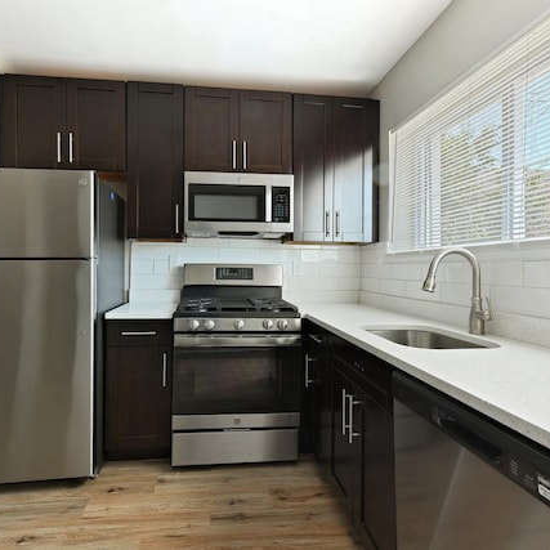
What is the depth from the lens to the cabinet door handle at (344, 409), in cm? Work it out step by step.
Edge pixels: (344, 388), (344, 436)
True span across the line of sight ~ 22.6 cm
Span in the image = 436 - 388 = 48 px
Focal length ~ 350 px
Distance = focal length * true span / span in the image = 350 * 22.6 / 48 = 164.8 cm
